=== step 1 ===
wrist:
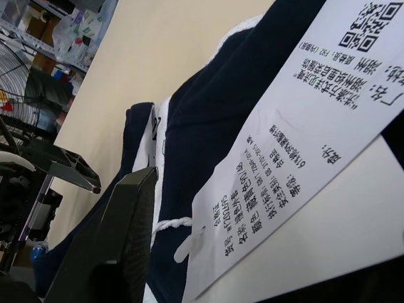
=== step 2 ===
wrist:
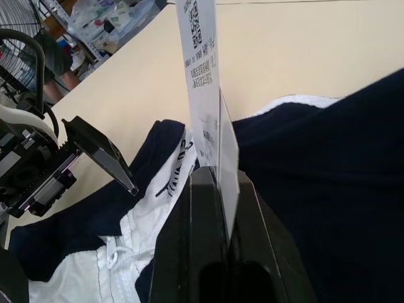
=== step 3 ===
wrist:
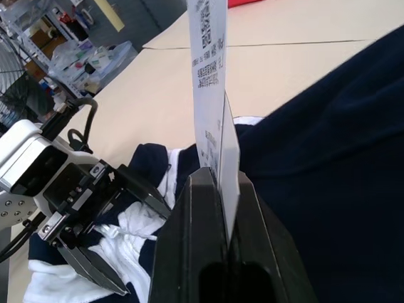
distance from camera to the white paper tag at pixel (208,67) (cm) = 9.4
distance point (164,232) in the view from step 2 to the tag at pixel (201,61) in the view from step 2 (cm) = 6.0
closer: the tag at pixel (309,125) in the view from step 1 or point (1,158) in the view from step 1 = tag at pixel (309,125) in the view from step 1
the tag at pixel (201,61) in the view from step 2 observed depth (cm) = 9.8
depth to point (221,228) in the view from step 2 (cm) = 6.6
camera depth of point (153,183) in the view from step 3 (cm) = 24.5
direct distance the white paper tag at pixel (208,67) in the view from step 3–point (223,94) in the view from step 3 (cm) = 1.9
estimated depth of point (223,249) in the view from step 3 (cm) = 6.0
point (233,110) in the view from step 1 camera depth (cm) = 13.3
